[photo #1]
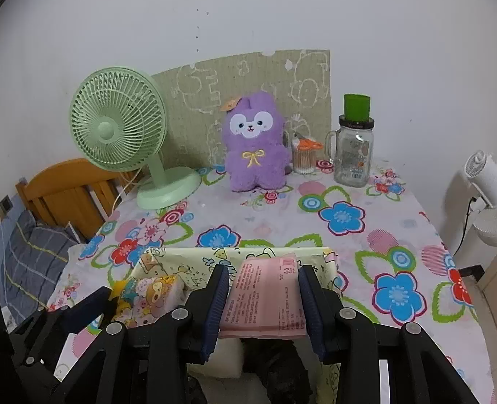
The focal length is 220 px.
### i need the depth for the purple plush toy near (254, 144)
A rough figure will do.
436 millimeters

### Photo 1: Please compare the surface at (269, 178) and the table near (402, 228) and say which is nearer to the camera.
the table near (402, 228)

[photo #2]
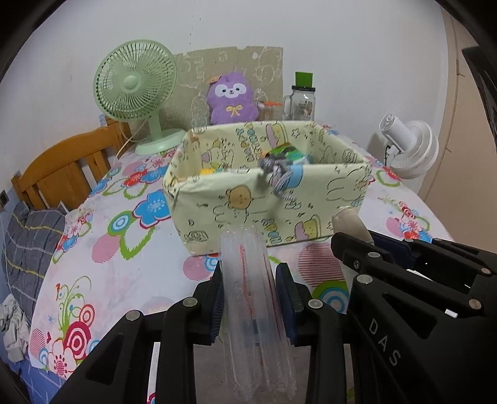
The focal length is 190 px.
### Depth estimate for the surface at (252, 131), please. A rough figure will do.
260 millimeters

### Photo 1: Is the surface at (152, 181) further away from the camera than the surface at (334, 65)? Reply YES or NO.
YES

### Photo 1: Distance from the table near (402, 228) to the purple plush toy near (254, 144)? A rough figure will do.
319 millimeters

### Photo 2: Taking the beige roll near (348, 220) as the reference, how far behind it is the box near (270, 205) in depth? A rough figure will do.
32 millimeters

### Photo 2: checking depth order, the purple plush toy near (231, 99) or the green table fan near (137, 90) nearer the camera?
the green table fan

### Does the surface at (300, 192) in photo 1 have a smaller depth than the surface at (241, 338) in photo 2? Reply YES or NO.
NO

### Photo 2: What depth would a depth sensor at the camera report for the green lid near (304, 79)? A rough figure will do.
422 millimeters

